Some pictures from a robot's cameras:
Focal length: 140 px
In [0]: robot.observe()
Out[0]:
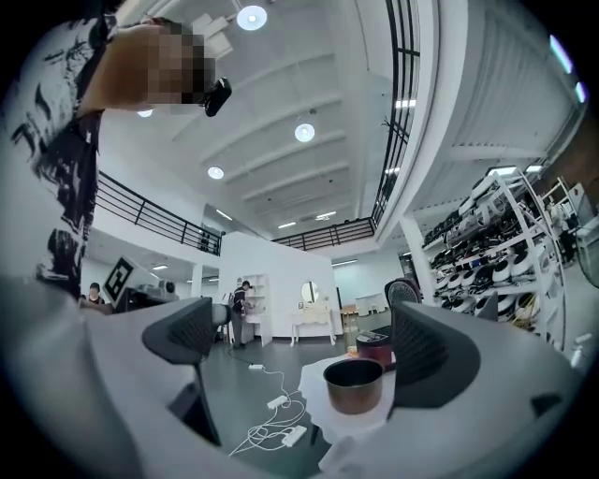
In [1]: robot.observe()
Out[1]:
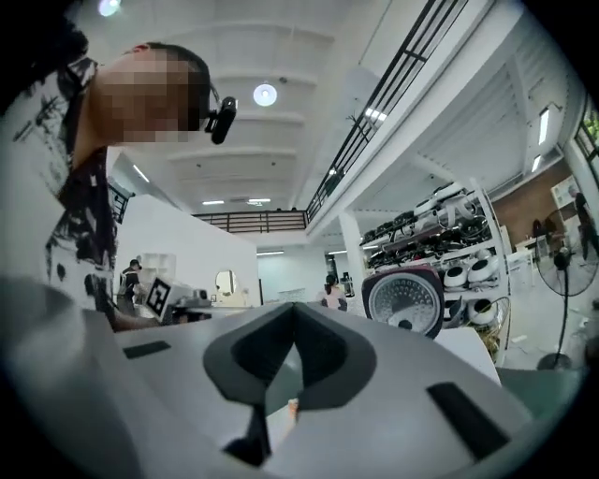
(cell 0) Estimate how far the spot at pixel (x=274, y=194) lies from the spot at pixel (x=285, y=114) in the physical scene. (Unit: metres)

3.69 meters

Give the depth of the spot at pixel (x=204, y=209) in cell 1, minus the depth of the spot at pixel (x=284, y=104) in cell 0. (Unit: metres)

3.97 meters

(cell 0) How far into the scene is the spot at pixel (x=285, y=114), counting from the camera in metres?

3.69 meters

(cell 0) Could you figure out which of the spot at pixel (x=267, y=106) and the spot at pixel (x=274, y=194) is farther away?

the spot at pixel (x=274, y=194)

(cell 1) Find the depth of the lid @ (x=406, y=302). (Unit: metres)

0.37 meters

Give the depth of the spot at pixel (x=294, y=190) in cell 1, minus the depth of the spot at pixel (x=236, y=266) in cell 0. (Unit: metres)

2.56 meters

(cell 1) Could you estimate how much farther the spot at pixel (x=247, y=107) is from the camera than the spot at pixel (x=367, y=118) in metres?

1.56 meters

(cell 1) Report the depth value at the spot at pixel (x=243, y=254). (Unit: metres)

2.99 meters

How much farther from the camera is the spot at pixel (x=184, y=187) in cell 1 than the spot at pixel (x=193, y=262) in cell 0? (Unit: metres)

1.60 meters

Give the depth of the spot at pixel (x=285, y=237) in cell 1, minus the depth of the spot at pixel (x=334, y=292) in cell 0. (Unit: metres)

1.47 meters

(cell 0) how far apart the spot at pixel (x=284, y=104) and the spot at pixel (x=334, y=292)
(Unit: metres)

5.57 meters

